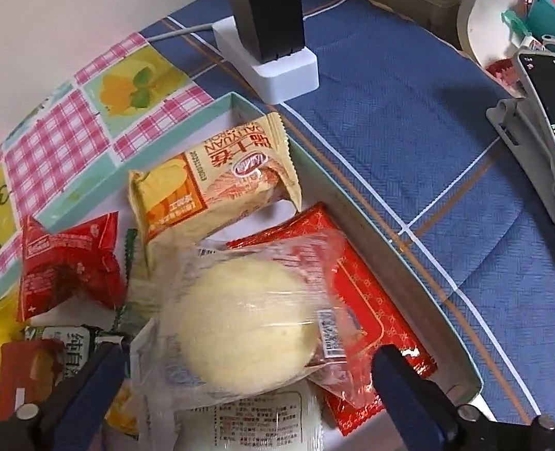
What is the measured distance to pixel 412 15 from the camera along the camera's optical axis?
321 mm

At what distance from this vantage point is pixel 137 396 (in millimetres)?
109

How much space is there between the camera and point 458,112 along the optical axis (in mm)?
213

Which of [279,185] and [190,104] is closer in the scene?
[279,185]

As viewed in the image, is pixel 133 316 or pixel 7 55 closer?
pixel 133 316

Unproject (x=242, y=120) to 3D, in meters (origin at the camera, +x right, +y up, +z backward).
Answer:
(-0.024, 0.075, -0.218)

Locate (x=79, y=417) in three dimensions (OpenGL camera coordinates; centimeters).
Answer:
(-5.1, -5.0, -6.0)

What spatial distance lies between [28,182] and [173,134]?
7.55 inches

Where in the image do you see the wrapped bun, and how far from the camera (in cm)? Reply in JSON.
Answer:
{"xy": [240, 330], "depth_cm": 10.9}

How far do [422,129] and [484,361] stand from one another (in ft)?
0.527

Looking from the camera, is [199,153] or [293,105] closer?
[199,153]

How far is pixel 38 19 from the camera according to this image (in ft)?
0.754

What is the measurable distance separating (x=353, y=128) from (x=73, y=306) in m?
0.239

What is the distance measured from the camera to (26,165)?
0.855 feet

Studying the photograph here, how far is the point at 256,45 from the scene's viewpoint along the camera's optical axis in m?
0.202

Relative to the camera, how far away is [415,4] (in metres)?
0.303

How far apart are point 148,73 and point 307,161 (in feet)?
0.731

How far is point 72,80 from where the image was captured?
0.296 meters
